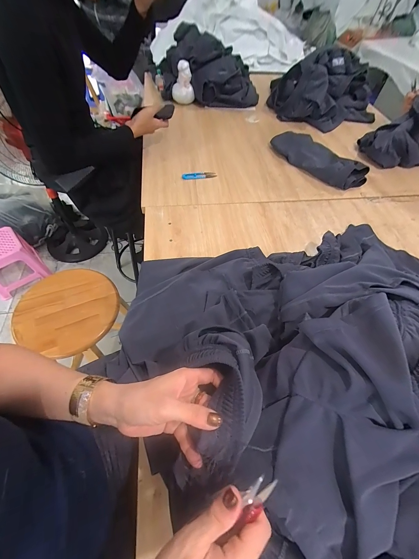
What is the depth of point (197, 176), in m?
0.833
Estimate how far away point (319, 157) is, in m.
0.846
